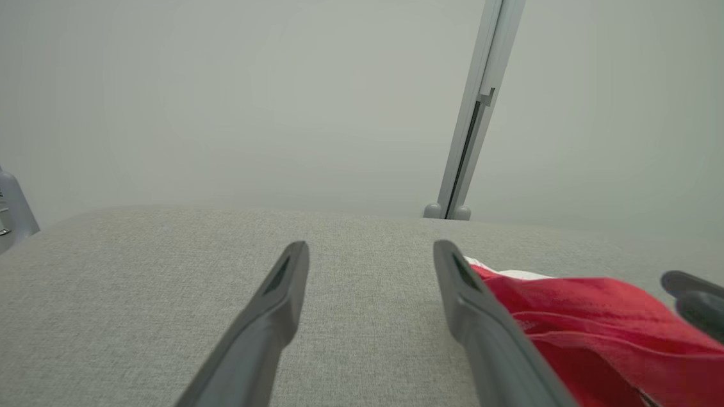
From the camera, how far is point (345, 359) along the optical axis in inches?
7.89

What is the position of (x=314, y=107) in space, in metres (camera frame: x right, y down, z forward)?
(-0.094, -0.193, 0.657)

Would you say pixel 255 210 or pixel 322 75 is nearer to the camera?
pixel 255 210

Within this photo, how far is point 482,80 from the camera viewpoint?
0.637 metres

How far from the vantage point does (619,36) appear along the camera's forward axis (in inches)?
22.96

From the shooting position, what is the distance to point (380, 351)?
8.18 inches

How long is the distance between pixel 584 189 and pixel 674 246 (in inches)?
13.97

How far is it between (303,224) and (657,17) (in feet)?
2.494

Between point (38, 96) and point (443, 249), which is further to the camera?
point (38, 96)

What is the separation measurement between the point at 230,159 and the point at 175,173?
0.134 meters

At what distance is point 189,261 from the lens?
0.288 meters

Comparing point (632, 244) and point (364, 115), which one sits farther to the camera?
point (364, 115)

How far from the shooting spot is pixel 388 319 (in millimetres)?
234

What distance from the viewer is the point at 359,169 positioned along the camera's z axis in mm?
718

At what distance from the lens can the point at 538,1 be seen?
564 millimetres

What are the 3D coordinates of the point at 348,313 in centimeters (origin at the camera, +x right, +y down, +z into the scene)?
(-1.0, 8.5, 23.8)

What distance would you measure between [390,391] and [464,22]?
2.064 ft
